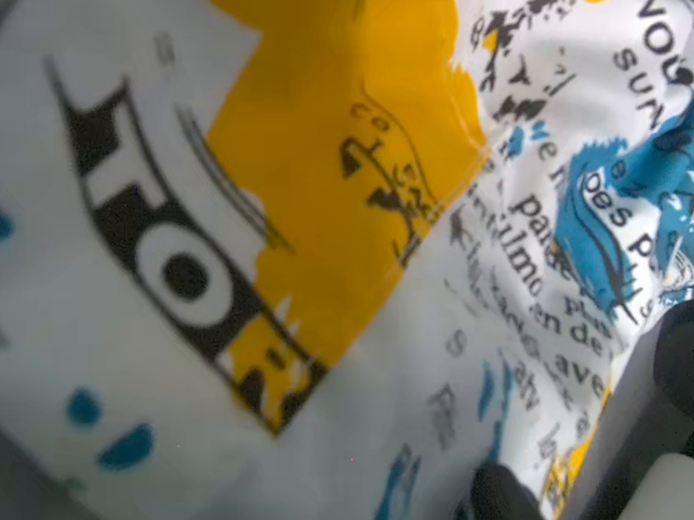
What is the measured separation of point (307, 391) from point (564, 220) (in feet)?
0.271

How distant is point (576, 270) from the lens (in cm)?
13.9

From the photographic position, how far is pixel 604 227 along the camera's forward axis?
141 mm

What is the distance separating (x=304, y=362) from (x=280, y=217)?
0.74 inches

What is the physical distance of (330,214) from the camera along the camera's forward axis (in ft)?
0.270

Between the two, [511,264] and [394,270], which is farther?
[511,264]

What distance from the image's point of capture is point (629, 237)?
5.68 inches

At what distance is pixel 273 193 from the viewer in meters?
0.077

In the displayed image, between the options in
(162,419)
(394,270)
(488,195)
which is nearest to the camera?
(162,419)

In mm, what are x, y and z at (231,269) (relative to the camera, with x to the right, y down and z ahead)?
(-15, 1, 72)

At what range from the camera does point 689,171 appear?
0.152 meters

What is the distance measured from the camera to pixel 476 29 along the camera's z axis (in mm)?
111

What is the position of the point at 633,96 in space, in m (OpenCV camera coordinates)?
(0.066, -0.035, 0.121)

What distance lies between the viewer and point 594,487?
283mm

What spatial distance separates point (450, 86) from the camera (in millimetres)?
104

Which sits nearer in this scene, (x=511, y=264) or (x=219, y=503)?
(x=219, y=503)

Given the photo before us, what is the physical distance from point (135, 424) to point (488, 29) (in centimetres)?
9.7

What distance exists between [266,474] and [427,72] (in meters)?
0.066

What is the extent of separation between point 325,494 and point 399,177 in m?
0.045

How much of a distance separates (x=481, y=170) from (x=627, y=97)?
0.139 ft

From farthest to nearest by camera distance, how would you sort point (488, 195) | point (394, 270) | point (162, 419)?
point (488, 195)
point (394, 270)
point (162, 419)

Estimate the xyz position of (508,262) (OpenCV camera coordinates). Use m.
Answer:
(0.033, 0.000, 0.114)

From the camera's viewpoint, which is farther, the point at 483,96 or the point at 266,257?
the point at 483,96
